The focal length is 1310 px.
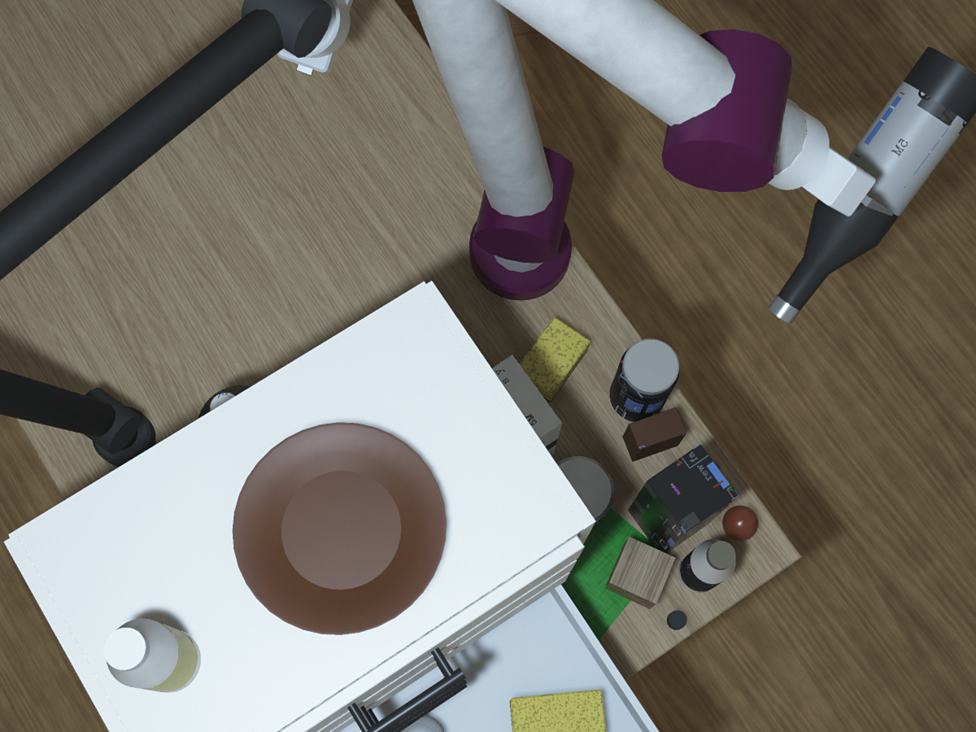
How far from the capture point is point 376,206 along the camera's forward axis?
170.5cm

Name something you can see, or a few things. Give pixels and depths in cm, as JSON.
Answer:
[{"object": "ball", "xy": [740, 523], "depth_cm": 155.2}, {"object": "jar", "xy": [644, 379], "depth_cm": 149.7}]

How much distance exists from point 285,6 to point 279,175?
1.964ft

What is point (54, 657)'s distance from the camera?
2431 mm

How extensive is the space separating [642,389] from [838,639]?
1.179 m

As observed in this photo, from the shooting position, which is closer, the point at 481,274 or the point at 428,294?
the point at 428,294

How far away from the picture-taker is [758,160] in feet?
3.670

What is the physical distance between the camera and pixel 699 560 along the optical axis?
4.789 feet

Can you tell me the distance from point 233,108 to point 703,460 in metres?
0.792

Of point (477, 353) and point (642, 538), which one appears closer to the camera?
point (477, 353)

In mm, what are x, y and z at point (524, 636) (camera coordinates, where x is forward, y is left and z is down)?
(1450, -40, 300)

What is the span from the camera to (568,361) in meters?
1.607

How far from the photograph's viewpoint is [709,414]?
257.3cm

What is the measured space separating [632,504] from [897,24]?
5.595 ft

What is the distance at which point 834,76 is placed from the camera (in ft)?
9.124

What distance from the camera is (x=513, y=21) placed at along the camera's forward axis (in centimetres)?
279.2

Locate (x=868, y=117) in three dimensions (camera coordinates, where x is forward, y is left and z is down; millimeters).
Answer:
(2755, -800, -523)

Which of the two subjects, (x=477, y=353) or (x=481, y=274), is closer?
(x=477, y=353)
